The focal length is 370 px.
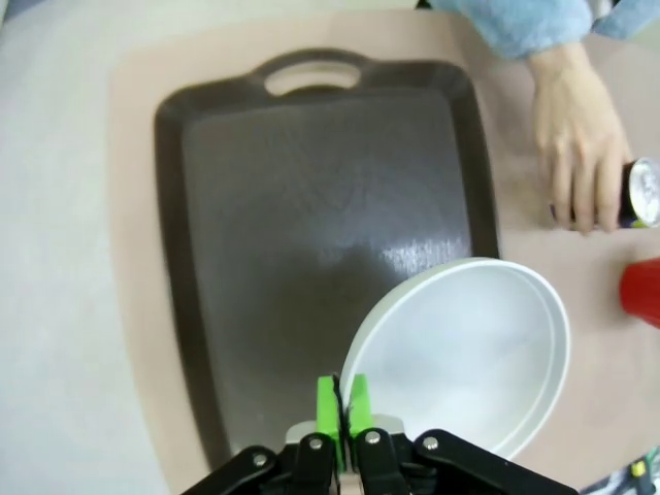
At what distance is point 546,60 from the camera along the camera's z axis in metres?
0.232

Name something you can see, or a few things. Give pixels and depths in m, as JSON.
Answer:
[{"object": "bowl", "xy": [469, 345], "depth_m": 0.162}, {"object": "bare tray", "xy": [310, 206], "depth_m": 0.316}]

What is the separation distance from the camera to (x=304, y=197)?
0.315 metres

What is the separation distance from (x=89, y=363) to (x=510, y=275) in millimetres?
368

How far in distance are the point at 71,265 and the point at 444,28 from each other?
0.452 meters

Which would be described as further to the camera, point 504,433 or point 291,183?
point 291,183

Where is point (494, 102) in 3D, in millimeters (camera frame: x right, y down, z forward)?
(178, -158, 336)

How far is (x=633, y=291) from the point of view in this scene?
321mm

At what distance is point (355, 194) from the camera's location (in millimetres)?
320

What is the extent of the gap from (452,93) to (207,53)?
0.748ft

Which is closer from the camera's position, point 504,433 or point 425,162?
point 504,433

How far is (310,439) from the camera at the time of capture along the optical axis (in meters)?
0.097

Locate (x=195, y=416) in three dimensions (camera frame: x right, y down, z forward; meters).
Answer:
(-0.116, 0.147, 0.308)

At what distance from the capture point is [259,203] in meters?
0.311

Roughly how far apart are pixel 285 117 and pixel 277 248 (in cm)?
11.4

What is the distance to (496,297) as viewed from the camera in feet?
0.505

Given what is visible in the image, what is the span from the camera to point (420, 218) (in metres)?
0.329

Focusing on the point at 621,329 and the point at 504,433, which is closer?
the point at 504,433
